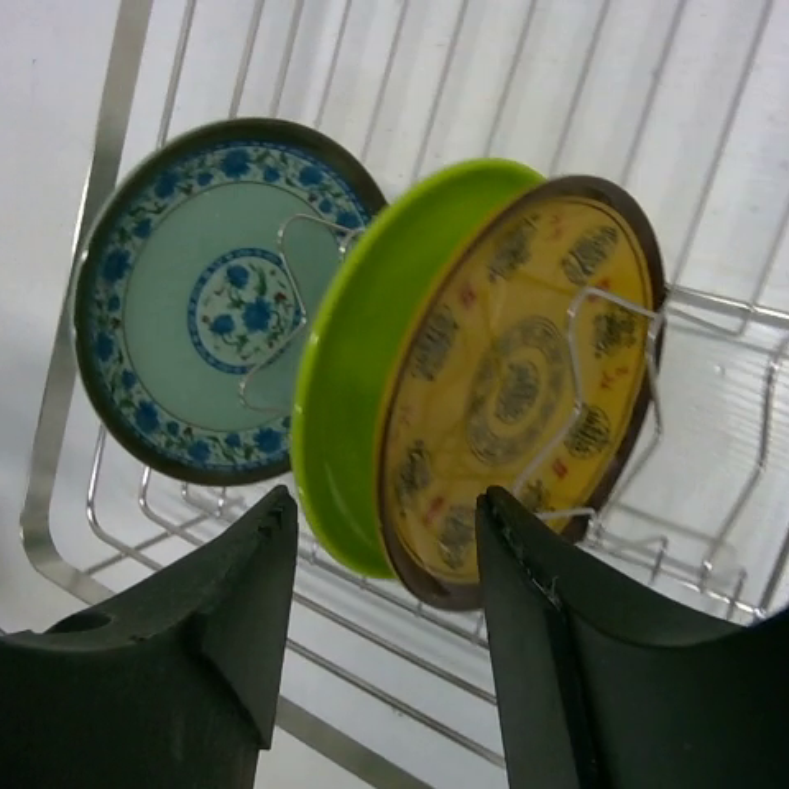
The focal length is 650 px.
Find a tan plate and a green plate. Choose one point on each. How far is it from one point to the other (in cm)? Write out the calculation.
Tan plate: at (480, 398), depth ≈ 21.2 cm
Green plate: at (369, 311), depth ≈ 17.9 cm
Gap in the image plane ≈ 4.3 cm
Depth gap = 21.2 − 17.9 = 3.3 cm
Distance = √(gap in the image plane² + depth gap²) = √(4.3² + 3.3²) = 5.4 cm
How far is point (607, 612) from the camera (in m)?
0.08
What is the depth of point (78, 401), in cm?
41.9
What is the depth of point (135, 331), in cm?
23.6
